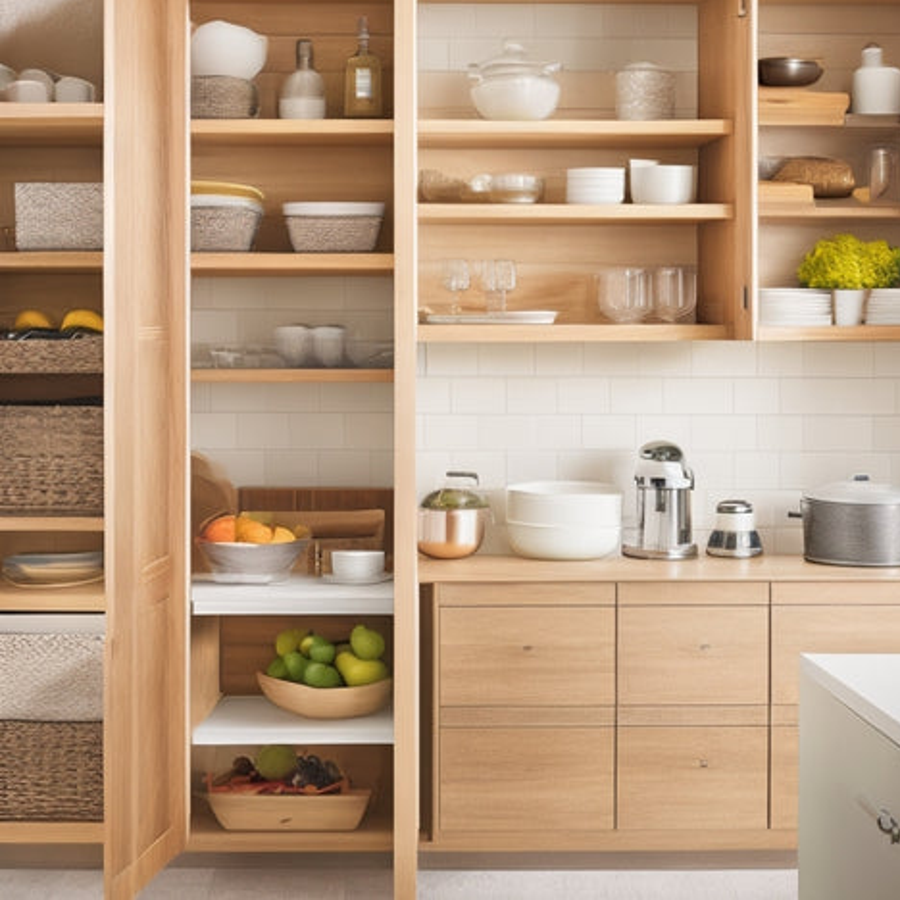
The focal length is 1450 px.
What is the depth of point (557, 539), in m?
4.262
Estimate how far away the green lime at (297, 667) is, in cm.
419.9
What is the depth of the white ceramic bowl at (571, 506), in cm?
425.4
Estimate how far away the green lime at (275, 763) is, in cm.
427.7
